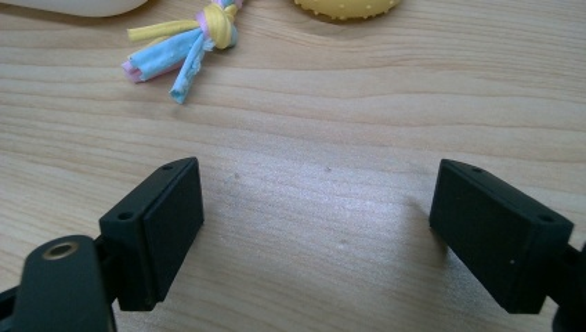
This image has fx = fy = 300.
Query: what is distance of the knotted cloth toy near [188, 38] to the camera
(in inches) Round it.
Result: 5
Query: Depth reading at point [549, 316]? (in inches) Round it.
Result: 3
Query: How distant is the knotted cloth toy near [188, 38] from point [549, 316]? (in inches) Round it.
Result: 6
